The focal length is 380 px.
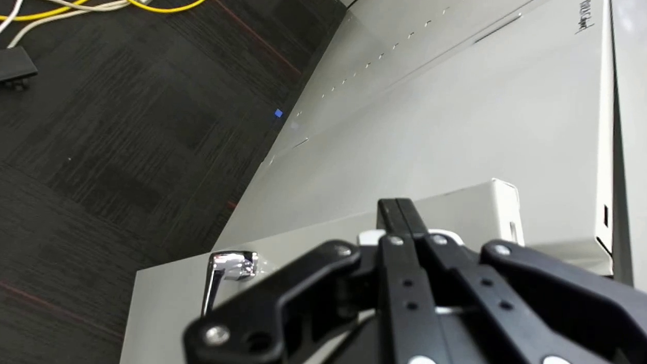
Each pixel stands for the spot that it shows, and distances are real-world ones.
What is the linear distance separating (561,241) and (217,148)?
1150mm

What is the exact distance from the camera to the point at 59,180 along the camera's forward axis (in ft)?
3.320

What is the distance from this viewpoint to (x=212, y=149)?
1289 mm

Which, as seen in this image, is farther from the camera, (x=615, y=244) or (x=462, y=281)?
(x=615, y=244)

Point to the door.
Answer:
(461,211)

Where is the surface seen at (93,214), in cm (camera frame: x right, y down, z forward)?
(-62.9, 9.0, 104.1)

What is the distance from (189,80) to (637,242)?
4.212 ft

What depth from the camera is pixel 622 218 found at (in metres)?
0.309

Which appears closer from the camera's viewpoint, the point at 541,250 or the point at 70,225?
the point at 541,250

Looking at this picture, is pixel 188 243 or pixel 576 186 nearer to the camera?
pixel 576 186

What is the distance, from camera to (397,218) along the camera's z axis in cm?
14.7

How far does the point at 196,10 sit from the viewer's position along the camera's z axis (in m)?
1.367

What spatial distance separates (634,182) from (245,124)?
1218 mm

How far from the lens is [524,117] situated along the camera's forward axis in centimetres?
43.1

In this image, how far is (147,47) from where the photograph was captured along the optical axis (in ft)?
4.035

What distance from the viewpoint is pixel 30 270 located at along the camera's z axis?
3.073ft

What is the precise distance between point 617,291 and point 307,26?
175.0 centimetres

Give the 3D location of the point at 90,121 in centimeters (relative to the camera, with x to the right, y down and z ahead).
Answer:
(-66.5, -17.2, 108.5)
